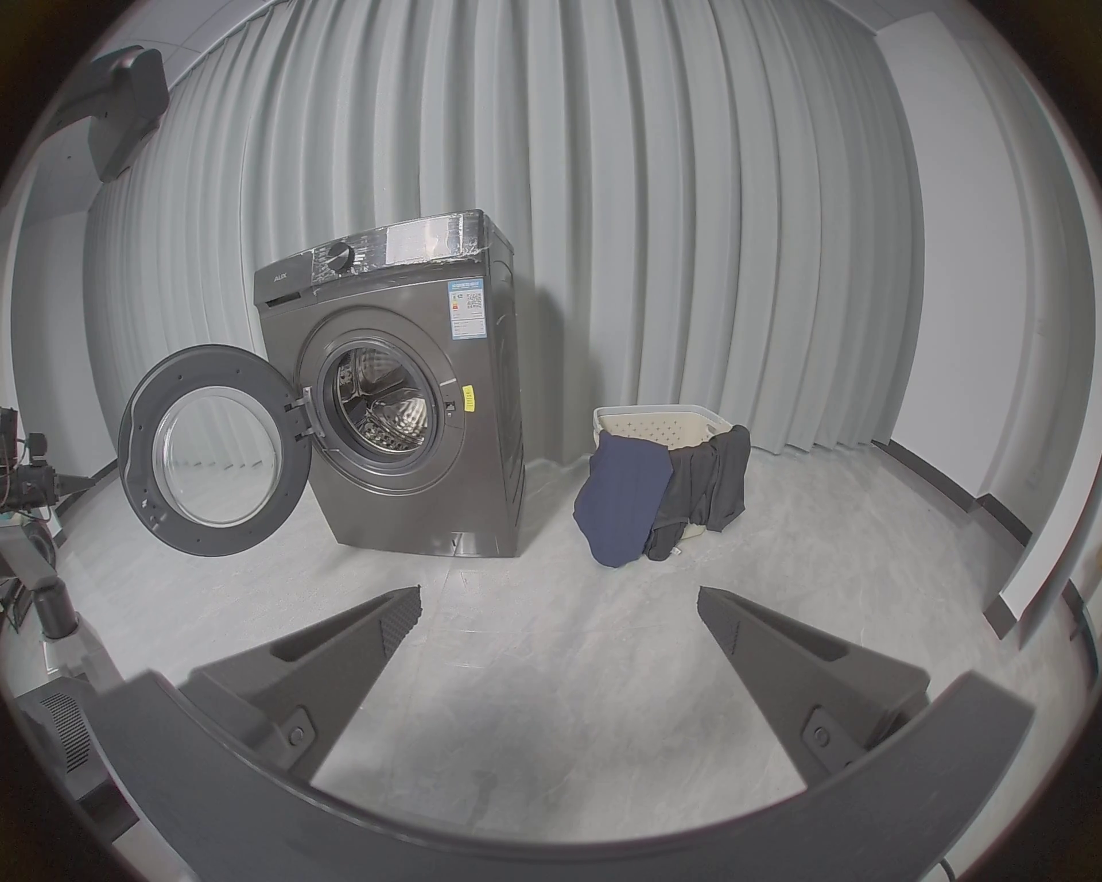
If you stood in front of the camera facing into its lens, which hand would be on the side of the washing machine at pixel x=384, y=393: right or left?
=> right
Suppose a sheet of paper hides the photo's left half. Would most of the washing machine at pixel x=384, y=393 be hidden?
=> yes
